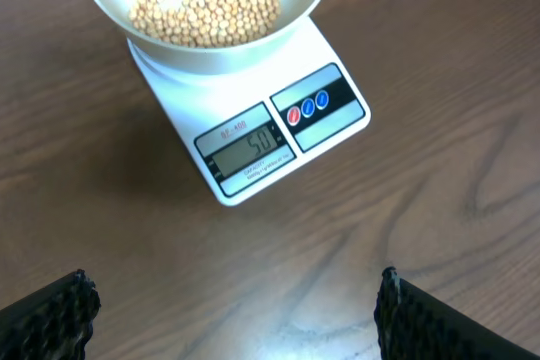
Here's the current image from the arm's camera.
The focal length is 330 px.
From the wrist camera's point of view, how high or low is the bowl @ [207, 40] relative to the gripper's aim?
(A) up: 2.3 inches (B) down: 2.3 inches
(A) up: 2.3 inches
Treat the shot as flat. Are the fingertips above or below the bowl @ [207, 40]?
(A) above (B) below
(B) below
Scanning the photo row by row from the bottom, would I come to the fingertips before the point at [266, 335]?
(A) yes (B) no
(B) no
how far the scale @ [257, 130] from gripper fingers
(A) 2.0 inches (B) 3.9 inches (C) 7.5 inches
(C) 7.5 inches
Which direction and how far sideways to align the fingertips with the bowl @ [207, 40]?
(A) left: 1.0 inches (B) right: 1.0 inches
(A) left: 1.0 inches
